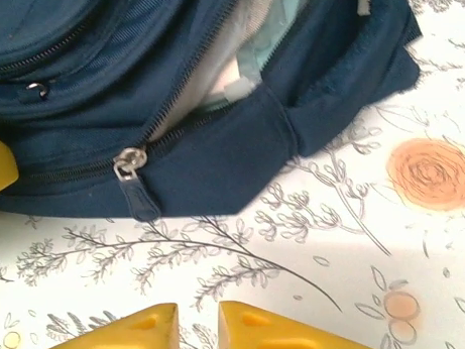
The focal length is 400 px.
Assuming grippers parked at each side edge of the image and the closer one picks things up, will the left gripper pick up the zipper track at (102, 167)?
Yes.
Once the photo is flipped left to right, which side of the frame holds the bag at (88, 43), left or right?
Right.
